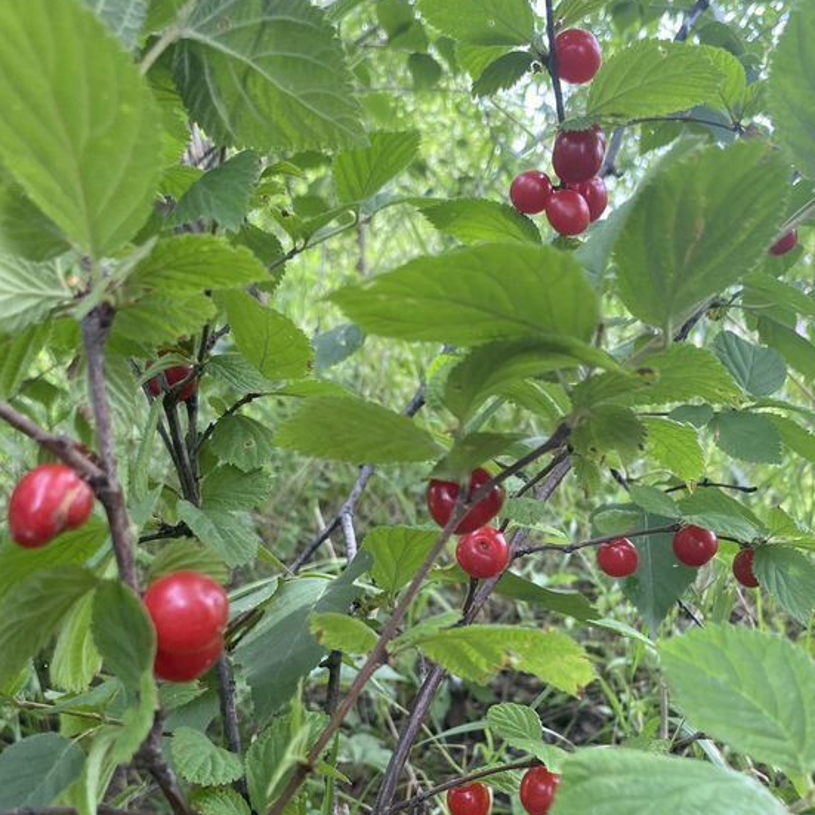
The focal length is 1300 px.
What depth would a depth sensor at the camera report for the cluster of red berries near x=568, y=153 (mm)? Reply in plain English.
328 mm.
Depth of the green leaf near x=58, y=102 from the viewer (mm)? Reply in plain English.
165 mm or so.
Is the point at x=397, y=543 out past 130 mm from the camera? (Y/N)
Y
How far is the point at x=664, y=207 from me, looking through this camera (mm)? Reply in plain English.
About 190 mm.
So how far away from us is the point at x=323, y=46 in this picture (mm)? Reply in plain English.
Estimated at 223 mm.
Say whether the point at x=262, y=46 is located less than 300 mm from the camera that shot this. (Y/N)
Y
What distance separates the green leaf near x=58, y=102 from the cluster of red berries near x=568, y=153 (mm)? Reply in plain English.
Estimated: 188 mm.
